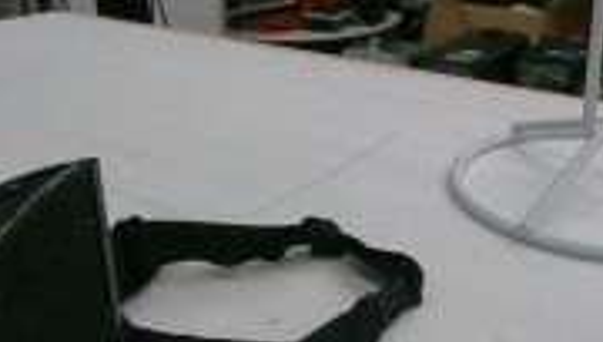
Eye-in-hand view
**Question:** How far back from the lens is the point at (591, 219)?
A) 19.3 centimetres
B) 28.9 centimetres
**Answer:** B

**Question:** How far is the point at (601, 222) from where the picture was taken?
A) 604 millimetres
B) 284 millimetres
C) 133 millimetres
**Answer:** B

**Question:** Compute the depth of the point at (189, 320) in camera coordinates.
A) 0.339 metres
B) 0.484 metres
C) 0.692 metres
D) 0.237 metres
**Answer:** D

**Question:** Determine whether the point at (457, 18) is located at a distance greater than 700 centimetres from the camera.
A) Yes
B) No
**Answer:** B

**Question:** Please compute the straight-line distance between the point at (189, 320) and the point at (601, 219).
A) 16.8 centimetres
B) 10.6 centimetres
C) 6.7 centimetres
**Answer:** A

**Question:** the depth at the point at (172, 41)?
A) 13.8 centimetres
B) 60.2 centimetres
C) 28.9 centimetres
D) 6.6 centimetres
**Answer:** B

